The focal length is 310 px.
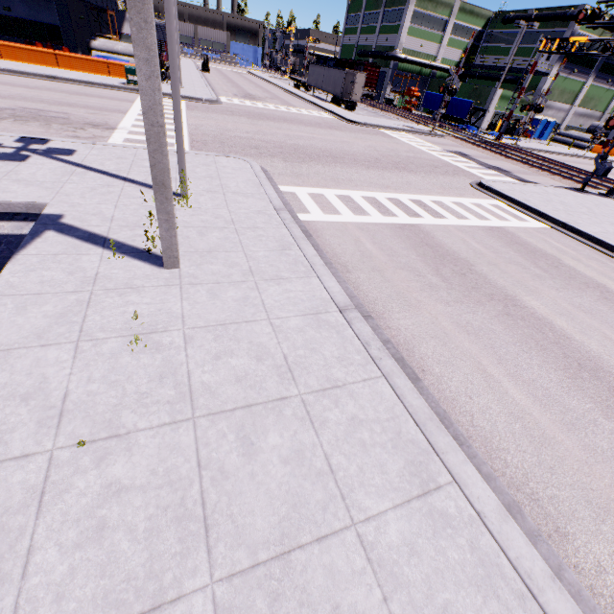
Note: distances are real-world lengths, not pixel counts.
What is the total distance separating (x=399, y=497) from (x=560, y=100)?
6709cm

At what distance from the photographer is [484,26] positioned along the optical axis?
51.9 meters

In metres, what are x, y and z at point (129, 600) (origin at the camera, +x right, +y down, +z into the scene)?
(-1.28, 2.11, 2.21)

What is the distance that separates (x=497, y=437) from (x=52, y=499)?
4.94 m

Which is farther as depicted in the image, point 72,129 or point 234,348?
point 72,129

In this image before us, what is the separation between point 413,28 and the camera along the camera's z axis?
49.0m

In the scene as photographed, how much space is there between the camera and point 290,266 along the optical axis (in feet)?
20.2

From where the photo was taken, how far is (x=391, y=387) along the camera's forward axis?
163 inches

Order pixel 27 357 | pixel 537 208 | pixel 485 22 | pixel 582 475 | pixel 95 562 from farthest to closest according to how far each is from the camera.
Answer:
1. pixel 485 22
2. pixel 537 208
3. pixel 582 475
4. pixel 27 357
5. pixel 95 562

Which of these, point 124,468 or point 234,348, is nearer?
point 124,468

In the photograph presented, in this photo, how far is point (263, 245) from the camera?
6.68m

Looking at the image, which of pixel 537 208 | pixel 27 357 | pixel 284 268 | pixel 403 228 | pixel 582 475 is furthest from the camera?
pixel 537 208

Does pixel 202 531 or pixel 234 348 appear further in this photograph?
pixel 234 348

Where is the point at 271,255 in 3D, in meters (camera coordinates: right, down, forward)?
(-0.75, -1.07, 6.38)

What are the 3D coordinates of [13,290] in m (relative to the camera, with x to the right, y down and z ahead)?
(-4.22, -0.24, 4.42)

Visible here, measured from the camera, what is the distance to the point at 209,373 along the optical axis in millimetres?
3846

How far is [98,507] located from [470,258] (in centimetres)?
923

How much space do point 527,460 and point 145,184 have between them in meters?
9.88

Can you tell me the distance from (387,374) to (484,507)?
5.70 feet

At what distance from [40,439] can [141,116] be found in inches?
714

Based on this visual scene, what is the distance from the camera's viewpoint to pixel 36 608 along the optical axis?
211 cm

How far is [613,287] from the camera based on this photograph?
28.3 feet

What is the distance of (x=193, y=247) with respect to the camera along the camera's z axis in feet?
20.2
